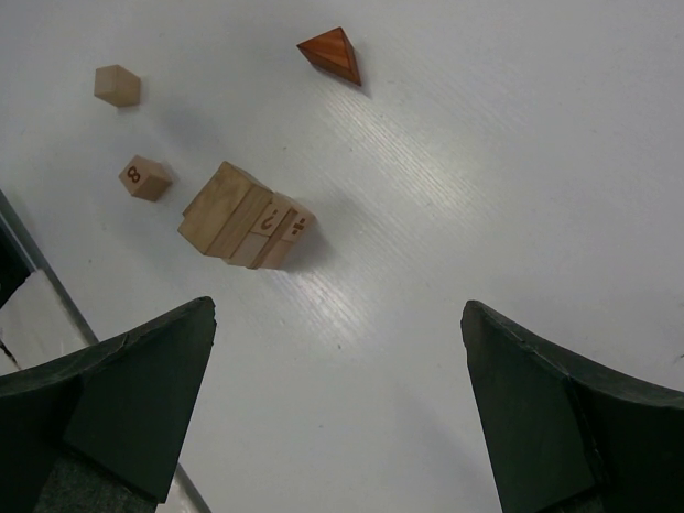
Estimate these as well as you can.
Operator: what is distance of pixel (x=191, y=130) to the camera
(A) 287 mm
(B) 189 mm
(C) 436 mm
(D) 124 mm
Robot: C
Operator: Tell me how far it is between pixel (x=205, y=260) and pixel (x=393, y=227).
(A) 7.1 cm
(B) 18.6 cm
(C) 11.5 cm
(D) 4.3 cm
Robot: B
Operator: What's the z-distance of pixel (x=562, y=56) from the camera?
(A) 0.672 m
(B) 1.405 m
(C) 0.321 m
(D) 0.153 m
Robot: C
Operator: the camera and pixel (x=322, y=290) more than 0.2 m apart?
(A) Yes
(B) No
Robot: A
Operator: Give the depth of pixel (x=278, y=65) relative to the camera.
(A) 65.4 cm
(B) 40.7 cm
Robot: B
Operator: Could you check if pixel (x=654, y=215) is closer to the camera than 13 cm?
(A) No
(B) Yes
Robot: A
